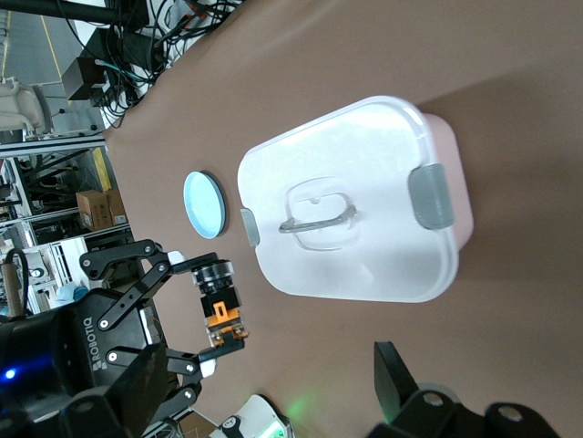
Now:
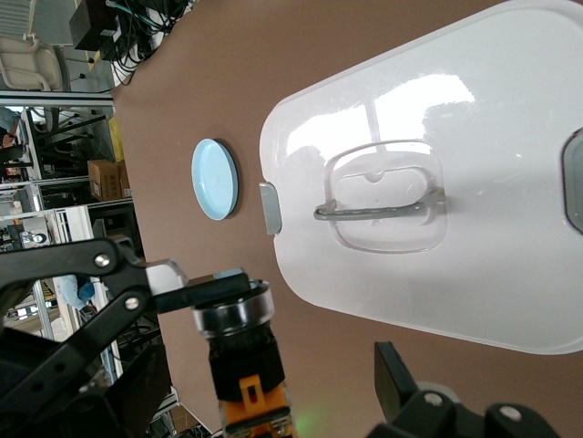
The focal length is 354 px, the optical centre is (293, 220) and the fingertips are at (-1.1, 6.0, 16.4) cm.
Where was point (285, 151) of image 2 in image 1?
[256, 186]
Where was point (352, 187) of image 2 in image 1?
[303, 208]
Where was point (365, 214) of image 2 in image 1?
[312, 226]
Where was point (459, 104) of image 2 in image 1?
[355, 155]
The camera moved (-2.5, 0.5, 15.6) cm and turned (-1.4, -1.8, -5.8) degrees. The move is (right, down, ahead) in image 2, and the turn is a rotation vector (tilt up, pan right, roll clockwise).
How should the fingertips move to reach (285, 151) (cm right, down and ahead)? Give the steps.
Match in image 1: (256, 186)
Lens distortion: small
Without the rotation = (256, 186) rotated by (1.4, 1.8, 5.8) degrees = (271, 174)
Parallax in y = 174 − 151 = 23 px
Pixels from centre = 174 − 220 = -46 px
Depth = (focal length × move down − pixels from centre × move ahead) ÷ parallax = (354 × 0.5 − (-46) × 15.6) ÷ 23 = (177 − (-717.6)) ÷ 23 = 894.6 ÷ 23 = 38.9 cm
Right of the camera = (x − centre x) × depth ÷ focal length = (285 − 293) × 38.9 ÷ 354 = -0.9 cm
Down from the camera = (y − centre y) × depth ÷ focal length = (151 − 220) × 38.9 ÷ 354 = -7.6 cm
Offset = (right, down, depth) − fingertips = (-0.9, -7.6, 38.9) − (-1.1, 6.0, 16.4) = (0.2, -13.6, 22.5) cm
Would closing now pinch that exact spot? no
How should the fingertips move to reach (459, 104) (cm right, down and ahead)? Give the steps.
Match in image 1: (355, 155)
Lens distortion: small
Without the rotation = (355, 155) rotated by (1.4, 1.8, 5.8) degrees = (374, 153)
Parallax in x = 374 − 459 = -85 px
Pixels from centre = 374 − 293 = 81 px
Depth = (focal length × move right − pixels from centre × move ahead) ÷ parallax = (354 × (-2.5) − 81 × 15.6) ÷ (-85) = (-885 − 1263.6) ÷ (-85) = -2148.6 ÷ (-85) = 25.3 cm
Right of the camera = (x − centre x) × depth ÷ focal length = (459 − 293) × 25.3 ÷ 354 = 11.9 cm
Down from the camera = (y − centre y) × depth ÷ focal length = (104 − 220) × 25.3 ÷ 354 = -8.3 cm
Offset = (right, down, depth) − fingertips = (11.9, -8.3, 25.3) − (-1.1, 6.0, 16.4) = (13.0, -14.3, 8.9) cm
Would closing now pinch that exact spot? no
